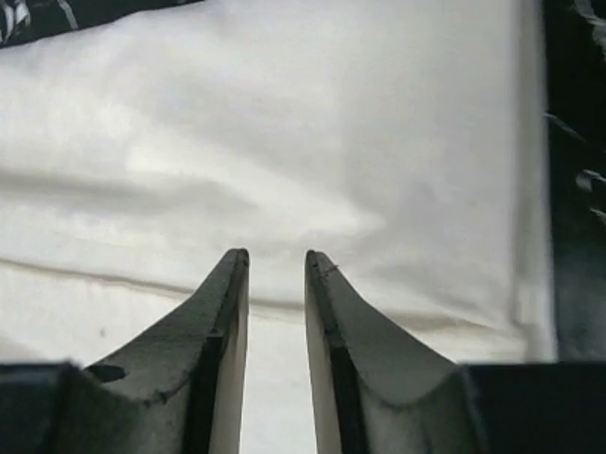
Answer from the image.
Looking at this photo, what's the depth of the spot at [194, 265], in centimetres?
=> 27.1 cm.
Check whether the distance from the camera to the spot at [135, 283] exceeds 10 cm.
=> Yes.
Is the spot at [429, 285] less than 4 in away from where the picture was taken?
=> No.
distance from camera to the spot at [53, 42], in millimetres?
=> 273 mm.
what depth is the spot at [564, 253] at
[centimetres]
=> 19.5 cm.
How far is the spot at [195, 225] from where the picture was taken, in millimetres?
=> 262 mm.
